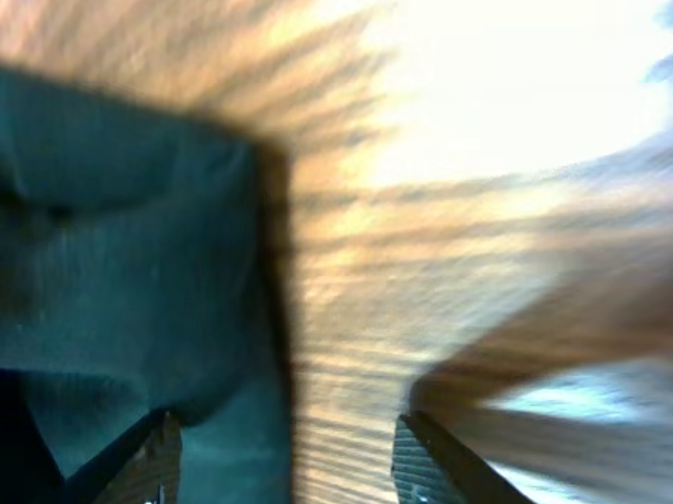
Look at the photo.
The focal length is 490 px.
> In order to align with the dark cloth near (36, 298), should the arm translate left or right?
left
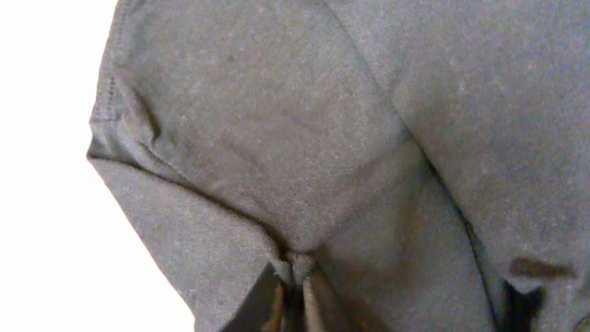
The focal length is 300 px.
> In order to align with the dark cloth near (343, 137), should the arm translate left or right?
right
